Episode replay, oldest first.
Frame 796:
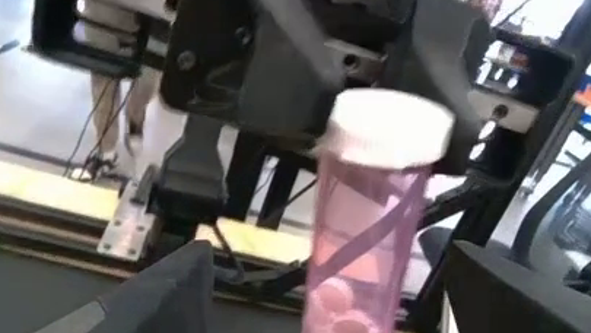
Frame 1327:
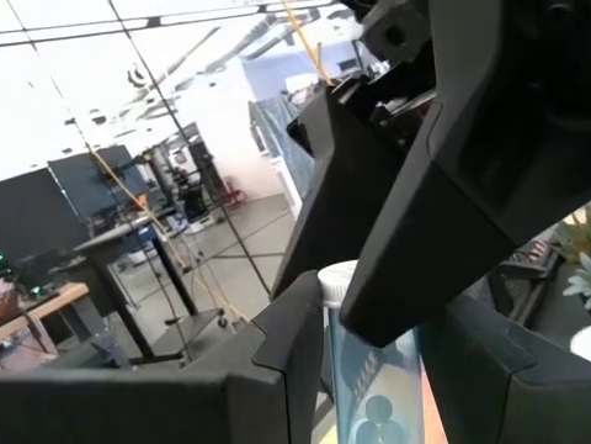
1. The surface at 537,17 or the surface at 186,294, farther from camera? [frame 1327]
surface at 186,294
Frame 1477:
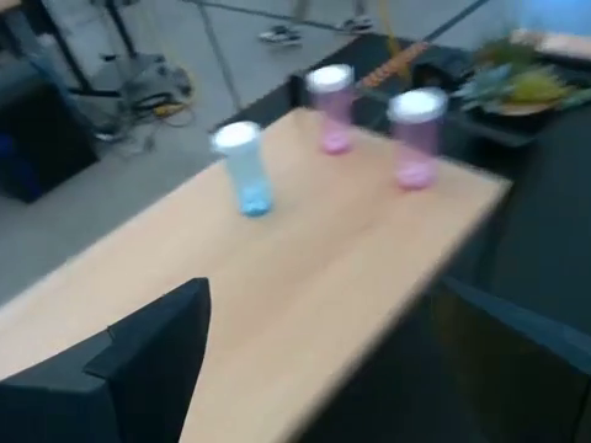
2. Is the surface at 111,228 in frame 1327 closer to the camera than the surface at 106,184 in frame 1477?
Nope
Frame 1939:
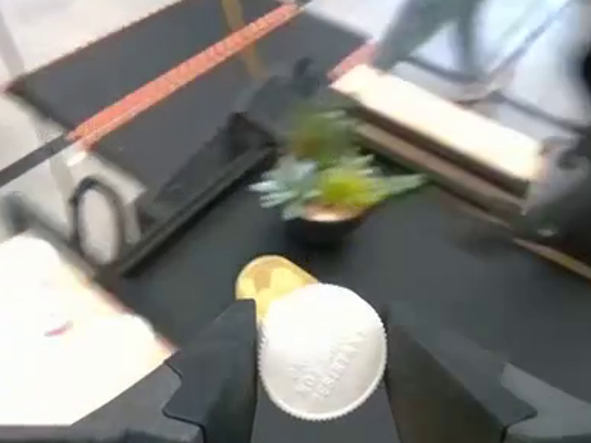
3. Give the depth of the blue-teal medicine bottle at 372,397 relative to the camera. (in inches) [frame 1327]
3.6
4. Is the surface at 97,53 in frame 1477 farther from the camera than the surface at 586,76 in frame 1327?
Yep
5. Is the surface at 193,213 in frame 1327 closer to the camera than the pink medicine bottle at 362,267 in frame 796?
Nope
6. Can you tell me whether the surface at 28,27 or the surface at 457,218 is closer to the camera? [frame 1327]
surface at 457,218
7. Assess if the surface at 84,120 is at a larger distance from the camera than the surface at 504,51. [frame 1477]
Yep
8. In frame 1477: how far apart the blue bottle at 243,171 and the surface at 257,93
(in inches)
94.7
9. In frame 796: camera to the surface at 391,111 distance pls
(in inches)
3.5
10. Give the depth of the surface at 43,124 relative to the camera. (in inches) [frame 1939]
73.8
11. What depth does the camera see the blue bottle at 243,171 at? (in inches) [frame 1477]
9.9
